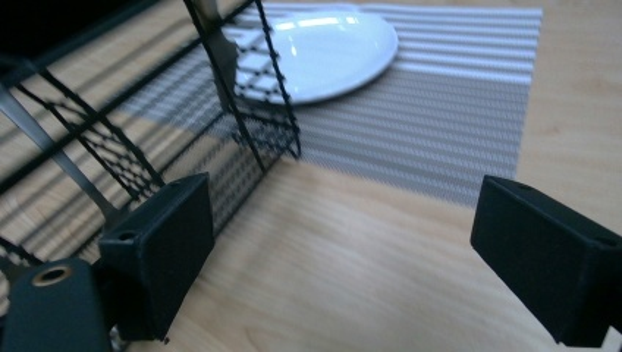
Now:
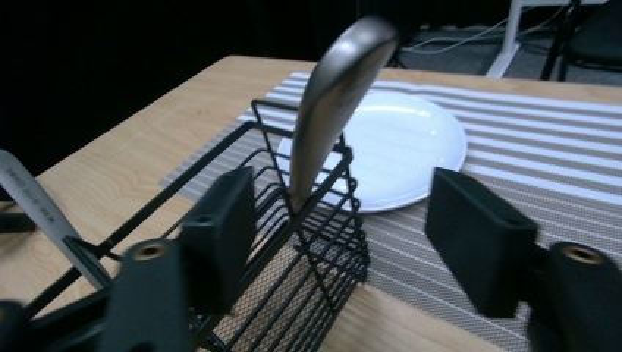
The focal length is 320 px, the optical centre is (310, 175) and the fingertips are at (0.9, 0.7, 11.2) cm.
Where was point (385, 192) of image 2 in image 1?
[318, 88]
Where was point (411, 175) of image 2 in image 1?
[343, 73]
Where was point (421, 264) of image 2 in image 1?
[351, 140]
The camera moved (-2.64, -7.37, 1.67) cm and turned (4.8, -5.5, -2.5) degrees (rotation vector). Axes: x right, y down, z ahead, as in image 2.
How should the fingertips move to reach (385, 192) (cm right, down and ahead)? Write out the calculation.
Match in image 1: (318, 88)
Lens distortion: small
Without the rotation = (318, 88) rotated by (-4.8, 5.5, 2.5) degrees = (352, 117)
Shift in y = 117 − 192 = -75 px
Pixels from centre = 117 − 175 = -58 px
Depth = (focal length × move down − pixels from centre × move ahead) / shift = (320 × (-7.37) − (-58) × 1.67) / (-75) = (-2358.4 − (-96.86)) / (-75) = -2261.54 / (-75) = 30.2 cm
Right of the camera = (x − centre x) × depth / focal length = (385 − 310) × 30.2 / 320 = 7.1 cm
Down from the camera = (y − centre y) × depth / focal length = (192 − 175) × 30.2 / 320 = 1.6 cm
From the fingertips = (right, down, depth) − fingertips = (7.1, 1.6, 30.2) − (0.9, 0.7, 11.2) = (6.2, 0.9, 19.0) cm
Would the fingertips close on that exact spot? no
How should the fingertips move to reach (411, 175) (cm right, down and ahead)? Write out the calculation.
Match in image 1: (343, 73)
Lens distortion: small
Without the rotation = (343, 73) rotated by (-4.8, 5.5, 2.5) degrees = (377, 103)
Shift in y = 103 − 175 = -72 px
Pixels from centre = 103 − 175 = -72 px
Depth = (focal length × move down − pixels from centre × move ahead) / shift = (320 × (-7.37) − (-72) × 1.67) / (-72) = (-2358.4 − (-120.24)) / (-72) = -2238.16 / (-72) = 31.1 cm
Right of the camera = (x − centre x) × depth / focal length = (411 − 310) × 31.1 / 320 = 9.8 cm
Down from the camera = (y − centre y) × depth / focal length = (175 − 175) × 31.1 / 320 = 0.0 cm
From the fingertips = (right, down, depth) − fingertips = (9.8, 0.0, 31.1) − (0.9, 0.7, 11.2) = (8.9, -0.7, 19.9) cm
Would the fingertips close on that exact spot? no
